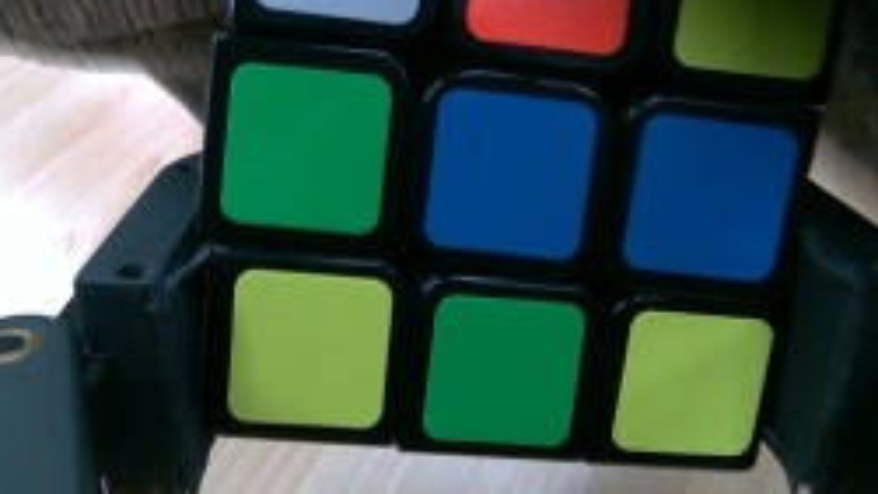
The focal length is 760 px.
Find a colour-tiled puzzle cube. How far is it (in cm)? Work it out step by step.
Pixel: (508, 169)
Endpoints: (206, 121), (787, 210)
Span in pixels = √((787 - 206)² + (210 - 121)²) = 588 px
Actual span ≈ 6.0 cm
Depth = focal length · actual span / span in pixels = 760 · 6.0 / 588 = 7.8 cm
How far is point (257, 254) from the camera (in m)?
0.08
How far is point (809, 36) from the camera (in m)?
0.07
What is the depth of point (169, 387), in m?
0.07
